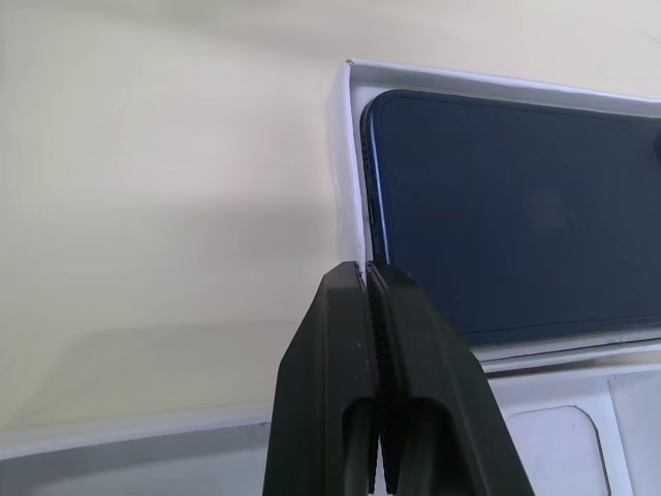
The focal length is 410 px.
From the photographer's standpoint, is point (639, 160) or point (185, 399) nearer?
point (185, 399)

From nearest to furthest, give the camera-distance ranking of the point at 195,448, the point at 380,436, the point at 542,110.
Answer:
1. the point at 380,436
2. the point at 195,448
3. the point at 542,110

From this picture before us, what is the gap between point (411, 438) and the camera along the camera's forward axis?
0.199 feet

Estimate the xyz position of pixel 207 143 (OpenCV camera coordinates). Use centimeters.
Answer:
(-3.5, -3.1, 12.1)

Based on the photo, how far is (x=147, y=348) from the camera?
10.4 centimetres

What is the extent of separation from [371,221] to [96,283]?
0.07m

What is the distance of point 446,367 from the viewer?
0.06 meters

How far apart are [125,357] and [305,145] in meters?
0.08

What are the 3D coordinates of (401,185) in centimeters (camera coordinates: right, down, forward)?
(2.0, -1.6, 10.7)

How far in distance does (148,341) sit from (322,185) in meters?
0.06

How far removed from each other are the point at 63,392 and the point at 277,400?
0.07m

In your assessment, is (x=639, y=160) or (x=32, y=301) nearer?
(x=32, y=301)

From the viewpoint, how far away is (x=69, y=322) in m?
0.10

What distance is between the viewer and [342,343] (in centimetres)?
6.6

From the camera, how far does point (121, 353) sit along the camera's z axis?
4.01 inches

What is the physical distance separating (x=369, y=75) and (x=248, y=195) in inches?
1.93

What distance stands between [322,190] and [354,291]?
0.05 meters

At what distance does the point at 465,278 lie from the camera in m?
0.10

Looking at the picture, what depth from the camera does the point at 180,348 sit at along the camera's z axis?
105 millimetres

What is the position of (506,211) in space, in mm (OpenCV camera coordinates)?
(50, -10, 112)

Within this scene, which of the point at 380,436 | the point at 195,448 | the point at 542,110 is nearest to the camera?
the point at 380,436

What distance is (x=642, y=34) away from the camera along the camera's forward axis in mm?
187
